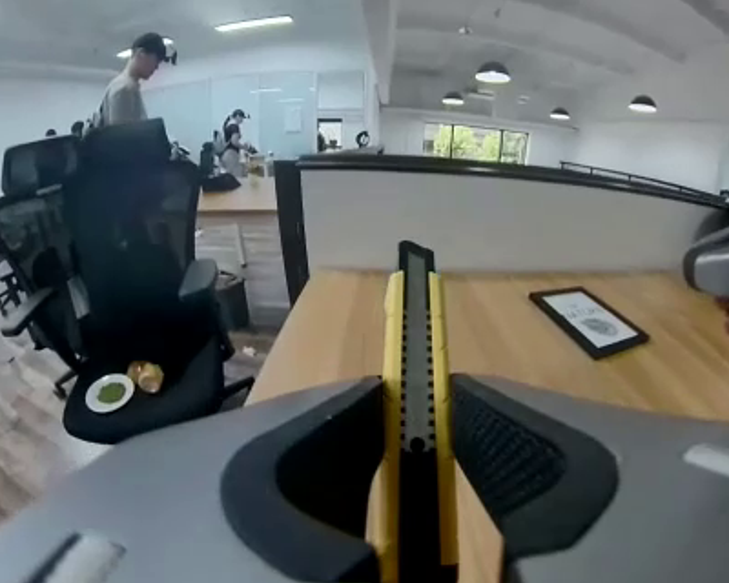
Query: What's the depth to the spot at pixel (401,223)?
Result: 24.0 inches
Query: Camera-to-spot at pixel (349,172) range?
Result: 22.2 inches
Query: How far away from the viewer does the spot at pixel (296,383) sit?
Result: 14.8 inches
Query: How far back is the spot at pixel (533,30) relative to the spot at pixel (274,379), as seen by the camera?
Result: 112.0 inches
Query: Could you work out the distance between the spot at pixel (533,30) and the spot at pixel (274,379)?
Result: 266.1 inches
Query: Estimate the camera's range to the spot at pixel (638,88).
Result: 127.8 inches
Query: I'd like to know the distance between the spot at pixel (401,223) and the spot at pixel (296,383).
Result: 16.0 inches
